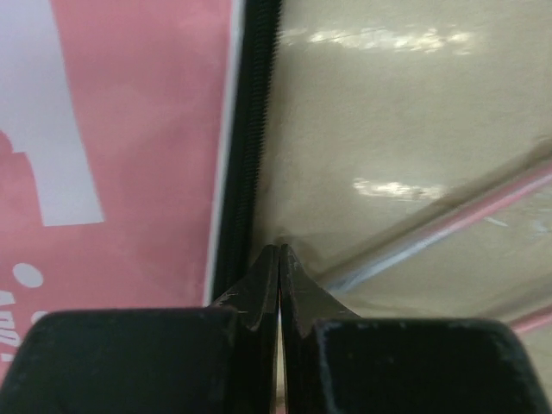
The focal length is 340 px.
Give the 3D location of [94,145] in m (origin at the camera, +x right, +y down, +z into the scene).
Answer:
(-0.067, -0.024, 0.119)

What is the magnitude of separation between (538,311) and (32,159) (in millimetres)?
227

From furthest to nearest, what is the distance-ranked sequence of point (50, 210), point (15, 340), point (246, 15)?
point (15, 340), point (50, 210), point (246, 15)

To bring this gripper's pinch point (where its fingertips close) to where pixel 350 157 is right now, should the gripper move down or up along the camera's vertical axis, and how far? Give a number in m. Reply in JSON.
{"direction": "up", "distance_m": 0.040}

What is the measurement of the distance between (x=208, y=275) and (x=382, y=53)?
0.108 m

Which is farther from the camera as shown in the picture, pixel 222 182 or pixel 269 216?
pixel 269 216

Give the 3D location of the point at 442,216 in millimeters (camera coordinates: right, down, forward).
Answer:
(69, 2, 146)

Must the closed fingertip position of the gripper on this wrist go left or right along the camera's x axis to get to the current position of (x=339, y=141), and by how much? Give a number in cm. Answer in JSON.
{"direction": "right", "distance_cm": 2.4}

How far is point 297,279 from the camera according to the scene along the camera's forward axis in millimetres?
101

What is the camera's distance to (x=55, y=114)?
0.115m

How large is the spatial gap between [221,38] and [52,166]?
0.076 m

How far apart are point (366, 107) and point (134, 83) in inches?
3.33

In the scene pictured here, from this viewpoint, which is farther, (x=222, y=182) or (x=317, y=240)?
(x=317, y=240)

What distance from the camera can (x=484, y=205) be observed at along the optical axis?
0.470 feet

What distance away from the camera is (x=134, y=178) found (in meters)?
0.123

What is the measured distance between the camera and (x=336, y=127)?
0.135 m

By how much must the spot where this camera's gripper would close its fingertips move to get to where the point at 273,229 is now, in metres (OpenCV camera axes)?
(-0.003, -0.010, 0.004)

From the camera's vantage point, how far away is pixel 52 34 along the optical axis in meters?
0.108

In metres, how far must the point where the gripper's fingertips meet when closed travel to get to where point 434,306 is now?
0.081

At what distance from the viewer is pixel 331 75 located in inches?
5.06

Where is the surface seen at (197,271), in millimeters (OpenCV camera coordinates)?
(-35, 24, 137)

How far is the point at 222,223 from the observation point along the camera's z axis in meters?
0.127

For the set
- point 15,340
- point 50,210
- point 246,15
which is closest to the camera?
point 246,15

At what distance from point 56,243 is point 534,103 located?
0.632 ft

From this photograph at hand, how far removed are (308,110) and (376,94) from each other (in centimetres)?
2.7

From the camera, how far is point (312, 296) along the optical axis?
0.089m

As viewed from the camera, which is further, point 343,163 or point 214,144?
point 343,163
